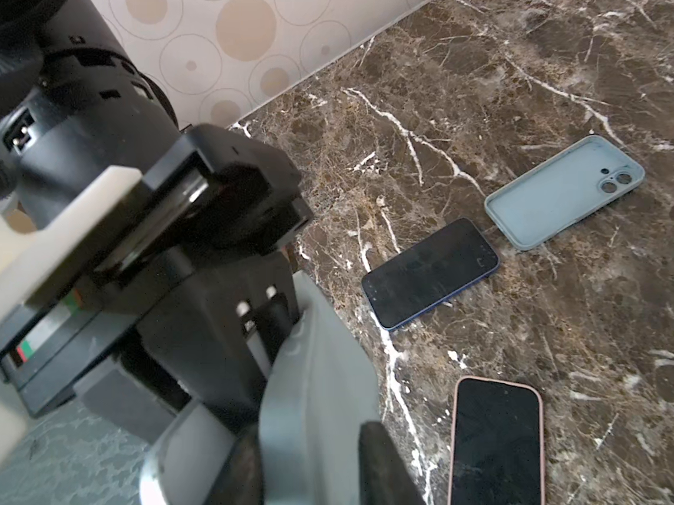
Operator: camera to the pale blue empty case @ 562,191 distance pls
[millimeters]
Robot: 444 millimeters.
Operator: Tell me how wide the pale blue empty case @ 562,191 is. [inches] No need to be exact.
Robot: 3 inches.
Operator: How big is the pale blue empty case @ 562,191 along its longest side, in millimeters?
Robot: 158 millimeters.
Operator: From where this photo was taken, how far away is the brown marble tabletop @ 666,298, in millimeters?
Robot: 365 millimeters.
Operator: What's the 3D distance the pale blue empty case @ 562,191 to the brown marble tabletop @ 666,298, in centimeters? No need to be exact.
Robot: 13 centimeters.
